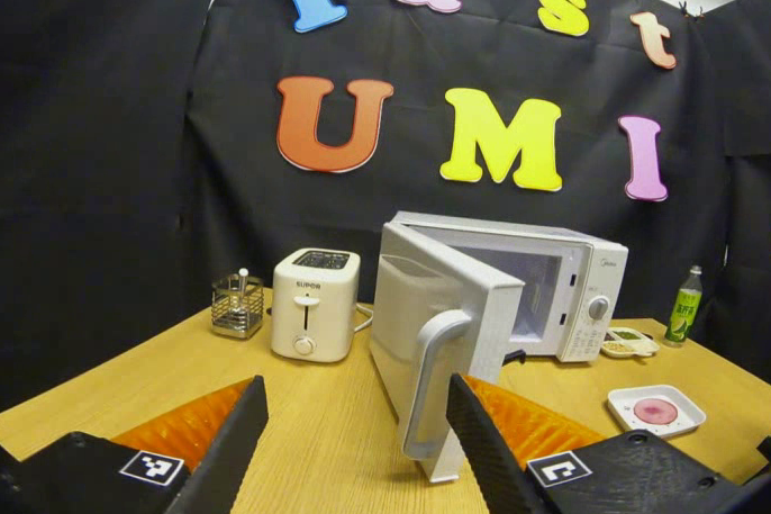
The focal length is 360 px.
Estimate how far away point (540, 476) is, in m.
0.06
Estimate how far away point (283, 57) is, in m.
0.88
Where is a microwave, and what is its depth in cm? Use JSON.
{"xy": [490, 288], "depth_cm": 21.4}
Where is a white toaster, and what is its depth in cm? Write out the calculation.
Location: (315, 274)
Edges: (273, 301), (354, 307)
Size in the image = sqrt((354 - 273)**2 + (307 - 301)**2) = 81 px
Physical size ~ 11.5 cm
Depth = focal length * physical size / size in the image = 360 * 11.5 / 81 = 51.1 cm
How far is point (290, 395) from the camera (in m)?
0.40
